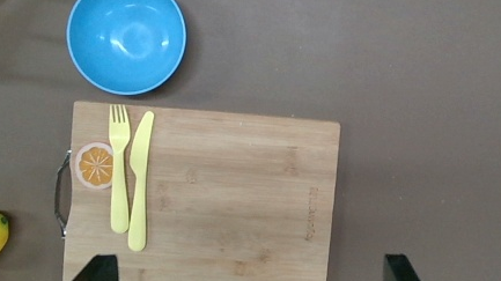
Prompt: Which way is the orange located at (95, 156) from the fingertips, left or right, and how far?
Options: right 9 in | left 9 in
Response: left 9 in

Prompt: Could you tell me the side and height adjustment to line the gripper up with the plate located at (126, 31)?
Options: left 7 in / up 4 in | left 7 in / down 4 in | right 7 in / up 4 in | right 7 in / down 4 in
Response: left 7 in / up 4 in

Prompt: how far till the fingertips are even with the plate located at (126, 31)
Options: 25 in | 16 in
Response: 16 in

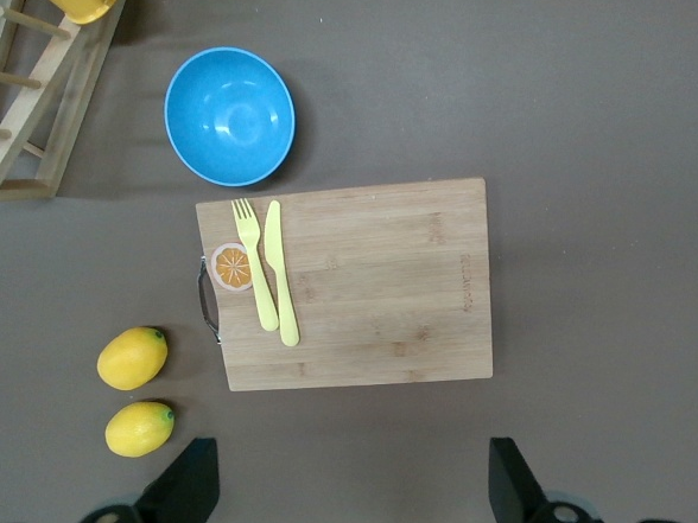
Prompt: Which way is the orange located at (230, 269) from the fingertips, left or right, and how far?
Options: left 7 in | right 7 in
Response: left 7 in

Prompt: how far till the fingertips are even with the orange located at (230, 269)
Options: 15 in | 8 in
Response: 15 in

